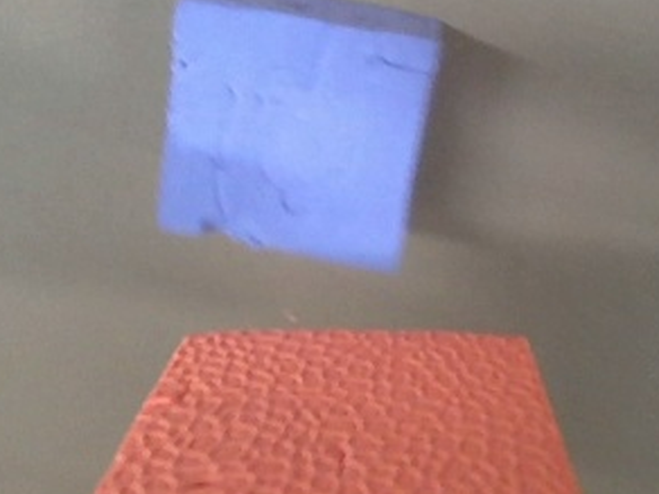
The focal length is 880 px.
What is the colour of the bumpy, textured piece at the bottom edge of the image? The textured piece is an orange-red colour.
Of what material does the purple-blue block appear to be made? The block appears to be made of a soft material, such as foam.
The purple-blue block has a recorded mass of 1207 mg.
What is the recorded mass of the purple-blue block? The recorded mass of the purple-blue block is 1207 mg.
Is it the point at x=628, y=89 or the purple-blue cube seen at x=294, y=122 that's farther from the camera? The point at x=628, y=89.
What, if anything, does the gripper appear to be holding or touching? The gripper does not appear to be holding or touching anything.
